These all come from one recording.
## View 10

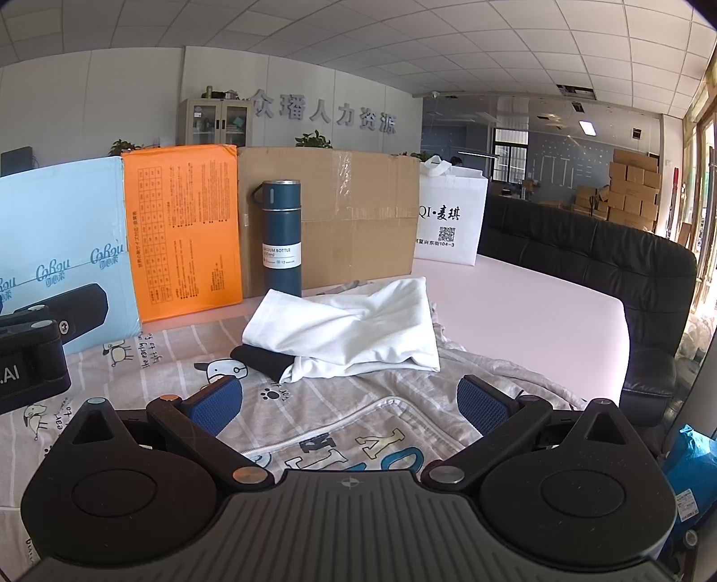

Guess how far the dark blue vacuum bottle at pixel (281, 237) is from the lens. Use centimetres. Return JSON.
{"value_cm": 53.4}
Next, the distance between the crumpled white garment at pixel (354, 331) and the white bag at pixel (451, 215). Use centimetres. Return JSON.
{"value_cm": 55.7}
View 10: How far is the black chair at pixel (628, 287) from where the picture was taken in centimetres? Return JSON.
{"value_cm": 120.9}
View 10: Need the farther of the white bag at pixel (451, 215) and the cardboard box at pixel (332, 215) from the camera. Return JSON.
{"value": "white bag"}
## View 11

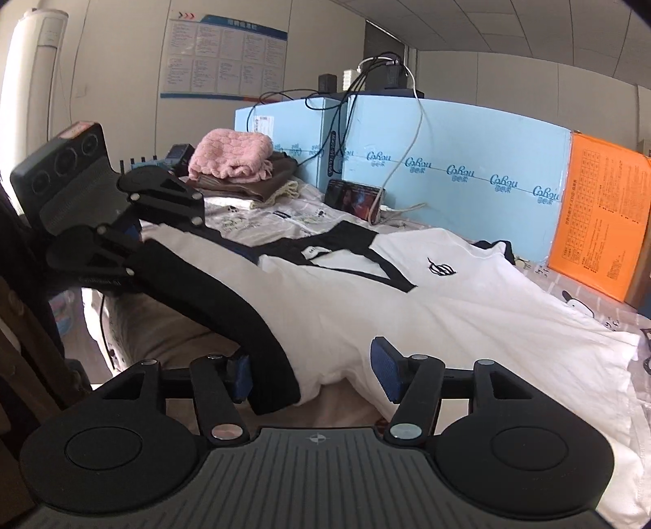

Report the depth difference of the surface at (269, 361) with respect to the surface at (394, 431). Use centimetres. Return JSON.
{"value_cm": 8.7}
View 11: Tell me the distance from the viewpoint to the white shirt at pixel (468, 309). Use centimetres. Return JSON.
{"value_cm": 28.1}
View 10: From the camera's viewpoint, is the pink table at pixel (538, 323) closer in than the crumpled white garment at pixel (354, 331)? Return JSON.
{"value": false}
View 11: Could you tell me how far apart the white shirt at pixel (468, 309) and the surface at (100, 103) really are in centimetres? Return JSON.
{"value_cm": 240.1}
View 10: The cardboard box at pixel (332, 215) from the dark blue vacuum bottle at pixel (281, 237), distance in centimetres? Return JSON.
{"value_cm": 15.6}
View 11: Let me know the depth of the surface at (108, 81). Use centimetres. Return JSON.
{"value_cm": 146.8}
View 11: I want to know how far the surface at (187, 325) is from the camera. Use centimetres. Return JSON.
{"value_cm": 22.7}
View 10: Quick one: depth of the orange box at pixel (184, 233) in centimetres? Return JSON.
{"value_cm": 50.4}
